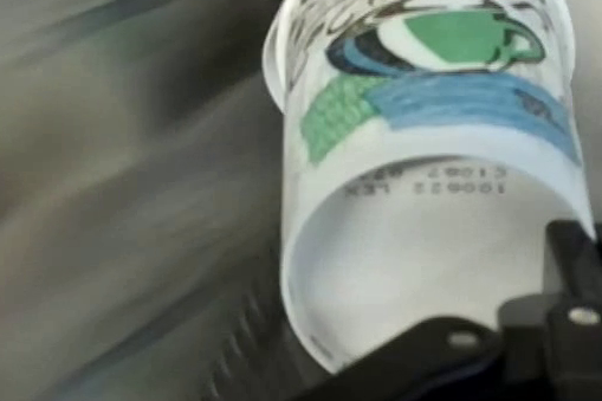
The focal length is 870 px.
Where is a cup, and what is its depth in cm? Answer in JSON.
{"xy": [424, 31], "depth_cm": 19.6}
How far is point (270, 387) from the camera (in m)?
0.342
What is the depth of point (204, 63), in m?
0.365
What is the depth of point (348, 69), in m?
0.193
